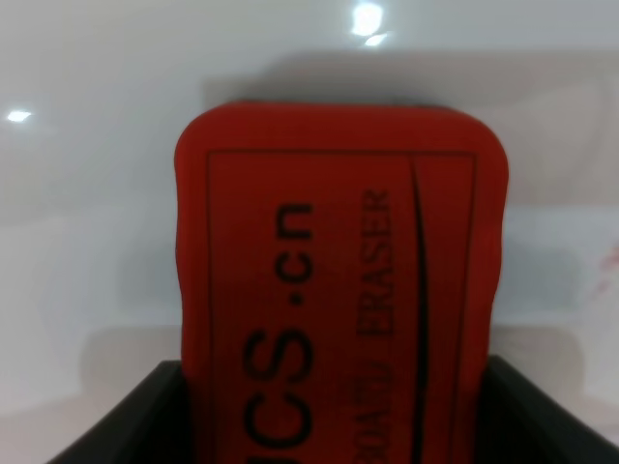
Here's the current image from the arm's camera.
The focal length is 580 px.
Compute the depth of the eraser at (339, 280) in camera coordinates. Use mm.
Looks like 106 mm.
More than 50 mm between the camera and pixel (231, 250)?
yep
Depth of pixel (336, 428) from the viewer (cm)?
About 11.1 cm.
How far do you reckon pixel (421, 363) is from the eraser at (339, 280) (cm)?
About 2.2 cm.
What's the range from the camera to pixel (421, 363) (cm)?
Somewhere near 10.8 cm.
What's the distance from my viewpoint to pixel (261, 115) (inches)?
Pixel (261, 115) sits about 4.0 in away.
